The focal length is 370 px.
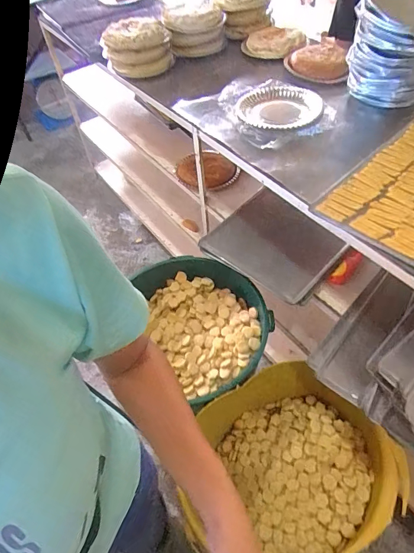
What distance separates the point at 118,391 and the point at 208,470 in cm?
13.5

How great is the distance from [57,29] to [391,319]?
1.683 m

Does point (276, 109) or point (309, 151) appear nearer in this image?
point (309, 151)

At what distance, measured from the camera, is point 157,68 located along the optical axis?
1204 mm

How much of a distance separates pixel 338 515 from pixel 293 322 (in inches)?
20.50

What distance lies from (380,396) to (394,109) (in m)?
0.693

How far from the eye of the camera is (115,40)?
118.8cm

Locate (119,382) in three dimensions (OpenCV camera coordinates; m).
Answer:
(-0.101, 0.124, 0.433)

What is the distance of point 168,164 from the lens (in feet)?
4.329

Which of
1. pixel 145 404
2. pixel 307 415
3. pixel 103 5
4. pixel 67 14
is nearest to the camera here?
pixel 145 404

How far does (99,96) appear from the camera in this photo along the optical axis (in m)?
1.690

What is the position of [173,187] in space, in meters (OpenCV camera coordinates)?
(-0.140, -0.370, 1.558)

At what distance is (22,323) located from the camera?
0.222 meters

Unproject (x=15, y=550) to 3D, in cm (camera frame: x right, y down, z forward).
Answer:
(-11.7, 16.7, 22.7)

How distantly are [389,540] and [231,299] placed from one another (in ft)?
2.732

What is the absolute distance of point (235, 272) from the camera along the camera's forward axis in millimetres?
1018

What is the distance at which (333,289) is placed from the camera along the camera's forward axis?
0.934m

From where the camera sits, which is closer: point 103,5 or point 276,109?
point 276,109

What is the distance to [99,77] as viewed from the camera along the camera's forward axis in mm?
1685

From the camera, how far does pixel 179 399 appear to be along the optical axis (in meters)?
0.412

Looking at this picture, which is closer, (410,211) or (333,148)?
(410,211)

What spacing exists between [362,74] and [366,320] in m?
0.622

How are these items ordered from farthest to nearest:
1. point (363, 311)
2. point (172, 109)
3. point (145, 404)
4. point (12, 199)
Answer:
point (172, 109) → point (363, 311) → point (145, 404) → point (12, 199)
